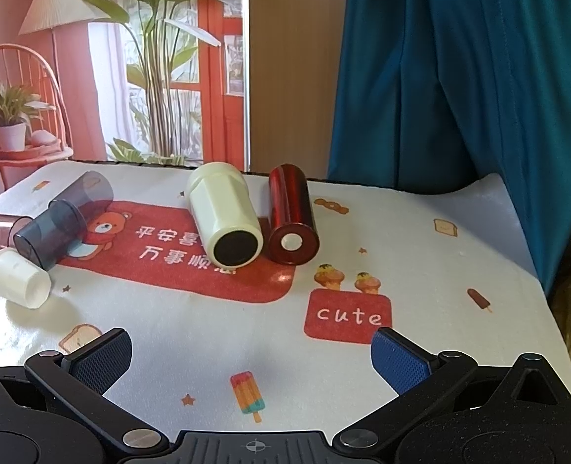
Operator: Where in the image can you see a small white cup?
Robot: (18, 277)
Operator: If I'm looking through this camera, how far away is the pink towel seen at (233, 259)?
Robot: I'd need a view that shows the pink towel, and this one doesn't.
Operator: How far from the camera would you say the cream cup seen at (223, 217) is?
Robot: 42.4 centimeters.
Operator: The point at (29, 314) is how far from the camera?
Robot: 35.3 centimeters.
Operator: How much distance separates the camera from the dark smoky cup seen at (49, 234)?
Robot: 40.9 centimeters.
Operator: Check whether the distance from the camera to the blue curtain seen at (442, 47) is below 58 centimeters.
Robot: Yep.
